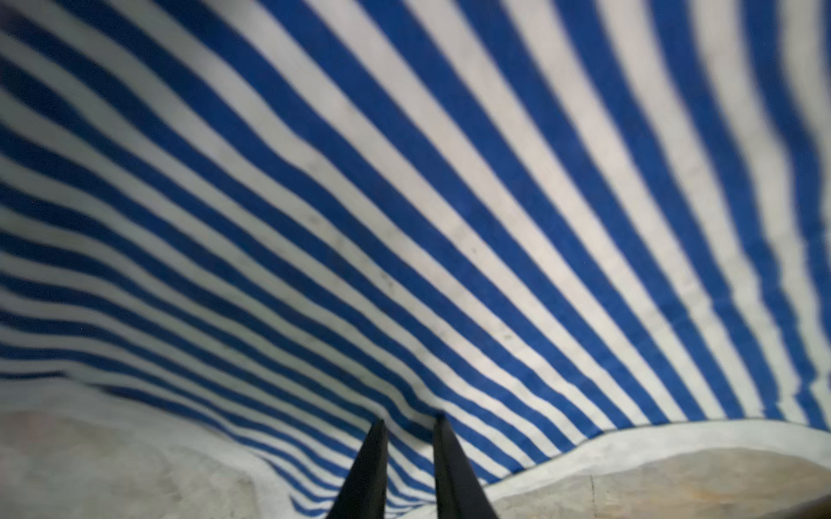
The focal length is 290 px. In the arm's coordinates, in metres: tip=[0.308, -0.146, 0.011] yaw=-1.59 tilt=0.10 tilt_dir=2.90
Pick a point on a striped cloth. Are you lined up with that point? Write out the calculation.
Striped cloth: pixel (344, 213)
Where the gripper would land: (409, 407)
Offset right in the picture ≈ -0.014 m
Offset up in the picture ≈ 0.068 m
Picture right, in the arm's axes = (cos(yaw), sin(yaw)) = (cos(-1.59), sin(-1.59)) = (-0.019, -1.000)
Picture up, in the arm's axes = (-sin(yaw), cos(yaw)) = (1.000, -0.019)
Move = offset right × picture right + offset up × picture up = -0.014 × (-0.019, -1.000) + 0.068 × (1.000, -0.019) = (0.068, 0.013) m
New position = tip + move = (0.308, -0.146) + (0.068, 0.013) = (0.376, -0.133) m
Length of the move = √(0.068² + 0.013²) = 0.069 m
Lined up (within 0.02 m)? 0.069 ≥ 0.02, so no
